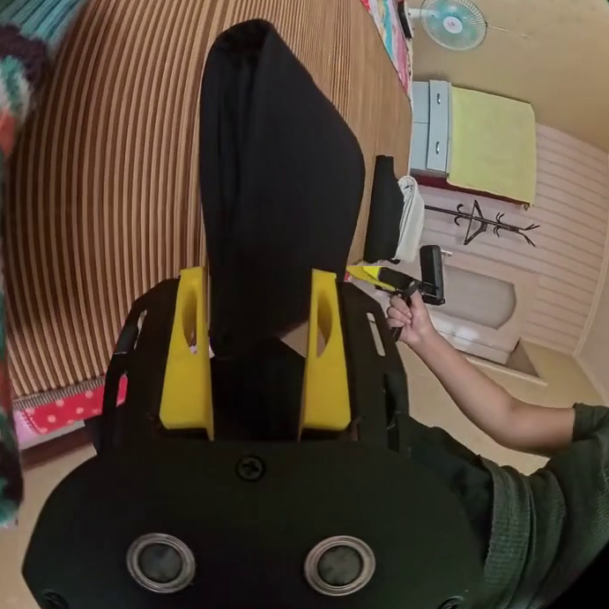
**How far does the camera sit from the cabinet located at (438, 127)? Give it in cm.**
around 180.9 cm

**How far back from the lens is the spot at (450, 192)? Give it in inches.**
around 91.0 in

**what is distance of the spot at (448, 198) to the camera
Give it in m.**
around 2.364 m

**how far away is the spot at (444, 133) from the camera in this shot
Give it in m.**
around 1.813 m

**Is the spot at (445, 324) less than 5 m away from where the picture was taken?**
yes

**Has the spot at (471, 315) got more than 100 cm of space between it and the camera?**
yes

